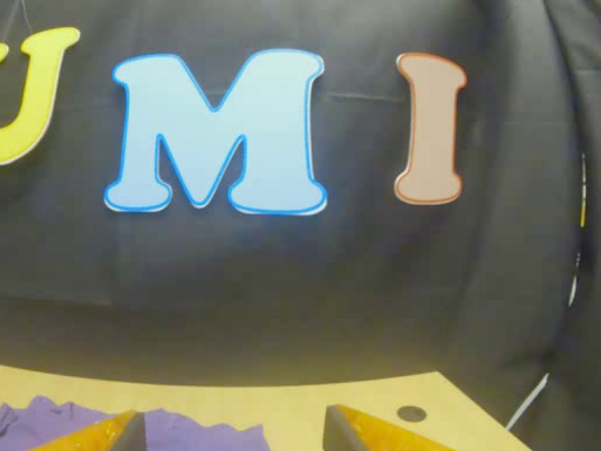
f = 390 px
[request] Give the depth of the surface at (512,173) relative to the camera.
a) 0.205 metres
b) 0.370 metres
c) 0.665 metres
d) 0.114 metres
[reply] c) 0.665 metres
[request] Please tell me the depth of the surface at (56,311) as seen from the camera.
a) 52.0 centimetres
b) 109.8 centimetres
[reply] a) 52.0 centimetres
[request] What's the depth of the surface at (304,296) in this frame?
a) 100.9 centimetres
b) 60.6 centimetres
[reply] b) 60.6 centimetres
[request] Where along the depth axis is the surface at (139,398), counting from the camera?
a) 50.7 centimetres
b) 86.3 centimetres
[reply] a) 50.7 centimetres
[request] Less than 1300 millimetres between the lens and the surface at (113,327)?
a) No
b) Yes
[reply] b) Yes
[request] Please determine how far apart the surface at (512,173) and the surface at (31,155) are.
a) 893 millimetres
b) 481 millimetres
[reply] a) 893 millimetres
